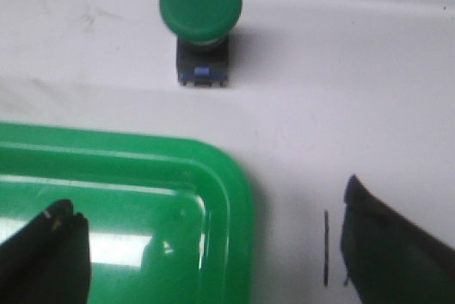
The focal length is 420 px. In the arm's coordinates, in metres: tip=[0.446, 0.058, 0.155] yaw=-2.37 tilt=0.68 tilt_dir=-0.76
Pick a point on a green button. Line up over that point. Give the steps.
Green button: at (201, 3)
Spot straight below the gripper: (221, 239)
Offset right in the image ≈ -0.005 m
Offset up in the image ≈ 0.102 m
Image right, in the arm's axes = (cos(yaw), sin(yaw)) = (cos(-2.37), sin(-2.37)) = (-0.717, -0.697)
Image up, in the arm's axes = (-sin(yaw), cos(yaw)) = (0.697, -0.717)
Move = offset right × image right + offset up × image up = -0.005 × (-0.717, -0.697) + 0.102 × (0.697, -0.717) = (0.075, -0.070) m
New position = tip + move = (0.446, 0.058) + (0.075, -0.070) = (0.521, -0.012) m
Length of the move = √(0.075² + (-0.070)²) = 0.103 m
Already lined up (within 0.02 m)? 0.103 ≥ 0.02, so no
